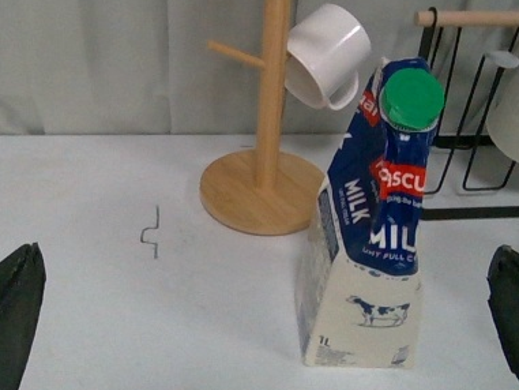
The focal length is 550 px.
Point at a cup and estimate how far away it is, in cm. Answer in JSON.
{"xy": [330, 44], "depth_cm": 45.1}
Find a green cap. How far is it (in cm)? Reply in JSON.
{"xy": [412, 102], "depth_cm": 26.9}
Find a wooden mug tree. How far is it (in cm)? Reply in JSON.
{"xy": [259, 191], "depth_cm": 51.3}
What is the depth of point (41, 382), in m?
0.36
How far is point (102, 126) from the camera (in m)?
0.61
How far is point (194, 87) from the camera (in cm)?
57.0
